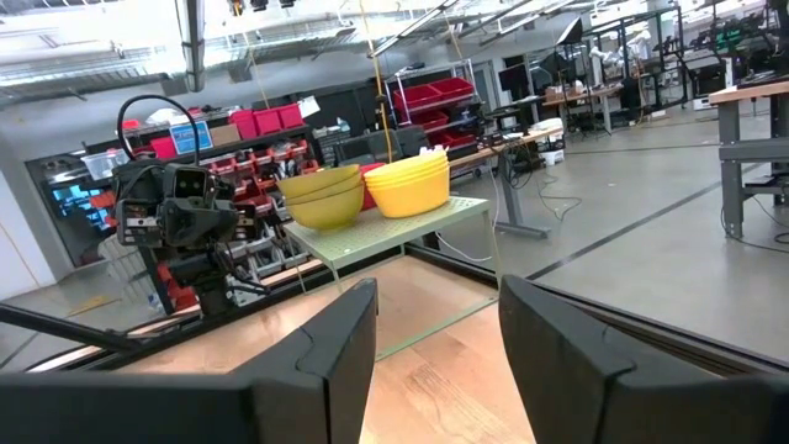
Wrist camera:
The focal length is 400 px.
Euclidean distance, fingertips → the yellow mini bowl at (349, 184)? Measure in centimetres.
42.9 cm, roughly.
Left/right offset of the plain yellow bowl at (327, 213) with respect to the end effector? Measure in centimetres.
Roughly 10.2 cm to the left.
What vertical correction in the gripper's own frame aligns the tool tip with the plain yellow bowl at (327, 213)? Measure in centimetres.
Go 11.7 cm down.
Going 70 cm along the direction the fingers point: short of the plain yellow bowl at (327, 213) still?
nope
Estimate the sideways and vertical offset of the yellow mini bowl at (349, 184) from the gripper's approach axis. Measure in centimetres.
Go 7.3 cm to the left and 8.0 cm down.
